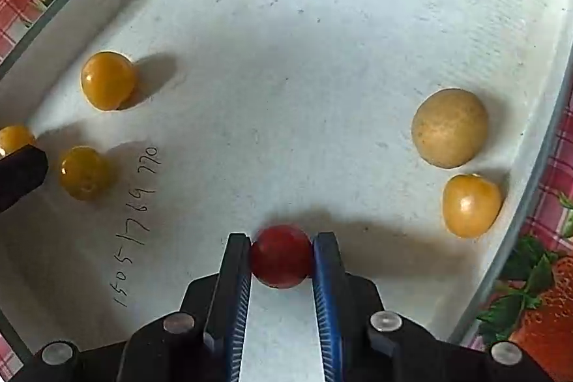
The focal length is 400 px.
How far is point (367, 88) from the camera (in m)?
0.15
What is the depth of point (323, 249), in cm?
10.7
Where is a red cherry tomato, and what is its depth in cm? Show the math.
Location: (281, 257)
Opposite edges: (282, 223), (282, 289)
Size in the image = 289 − 223 = 66 px
Real size ≈ 2.0 cm
Distance from the camera = focal length × real size ÷ size in the image = 400 × 2.0 ÷ 66 = 12.1 cm
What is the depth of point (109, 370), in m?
0.07
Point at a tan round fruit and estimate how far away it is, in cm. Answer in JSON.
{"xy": [450, 128], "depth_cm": 11.6}
